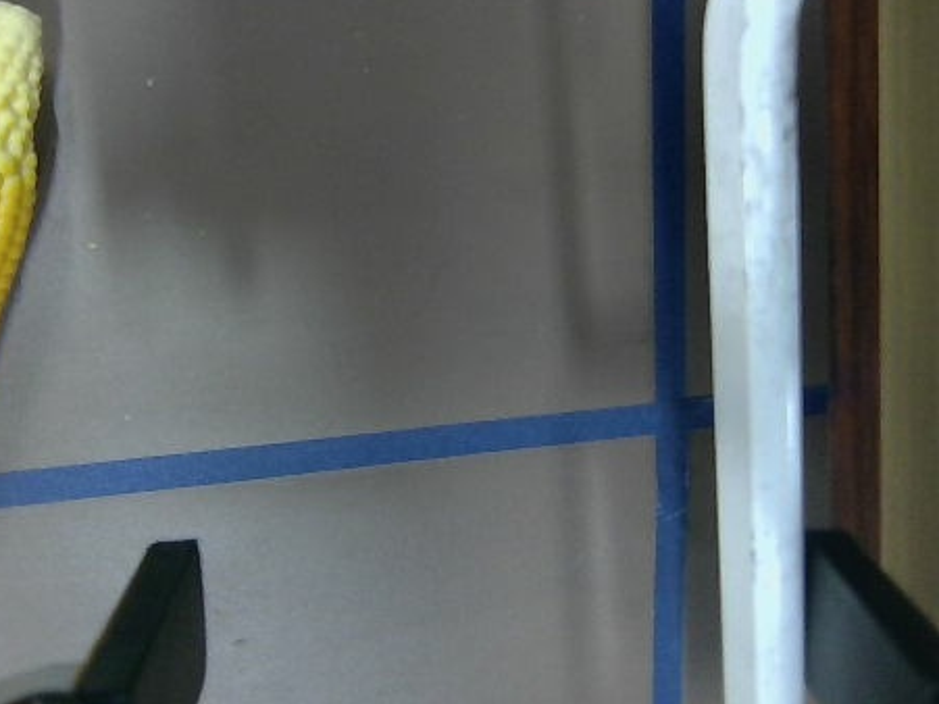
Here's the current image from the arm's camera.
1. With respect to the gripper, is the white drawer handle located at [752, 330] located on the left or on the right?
right
